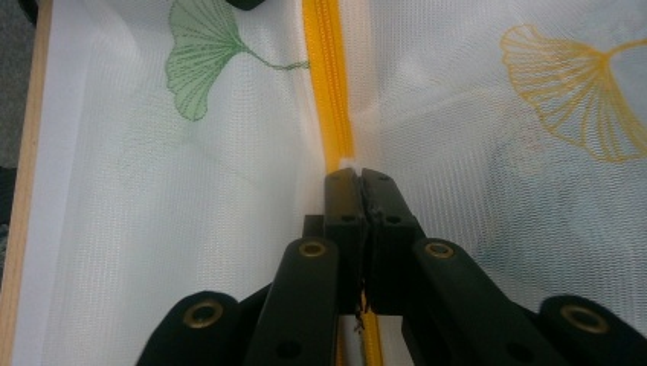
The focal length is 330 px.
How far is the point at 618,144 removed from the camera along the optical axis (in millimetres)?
120

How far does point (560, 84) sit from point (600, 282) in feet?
0.24

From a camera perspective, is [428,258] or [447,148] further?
[447,148]

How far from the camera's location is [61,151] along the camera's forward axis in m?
0.11

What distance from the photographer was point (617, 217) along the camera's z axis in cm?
11.4

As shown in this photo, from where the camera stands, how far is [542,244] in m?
0.12

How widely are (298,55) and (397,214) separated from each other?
0.08m

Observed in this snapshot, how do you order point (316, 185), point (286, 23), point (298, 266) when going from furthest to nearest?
point (286, 23)
point (316, 185)
point (298, 266)

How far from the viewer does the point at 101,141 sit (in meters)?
0.12

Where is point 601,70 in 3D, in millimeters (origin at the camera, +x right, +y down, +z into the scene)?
(109, -44, 128)

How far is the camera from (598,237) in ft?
0.37

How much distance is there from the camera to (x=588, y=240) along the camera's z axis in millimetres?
113

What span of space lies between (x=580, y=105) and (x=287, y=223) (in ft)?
0.39

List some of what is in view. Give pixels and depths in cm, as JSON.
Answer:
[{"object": "orange zipper", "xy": [328, 75], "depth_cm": 12.1}]

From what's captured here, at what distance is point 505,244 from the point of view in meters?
0.12

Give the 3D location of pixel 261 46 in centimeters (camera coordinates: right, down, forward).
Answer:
(-2.4, -5.5, 13.2)

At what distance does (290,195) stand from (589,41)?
135mm

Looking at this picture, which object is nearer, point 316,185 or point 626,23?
point 316,185
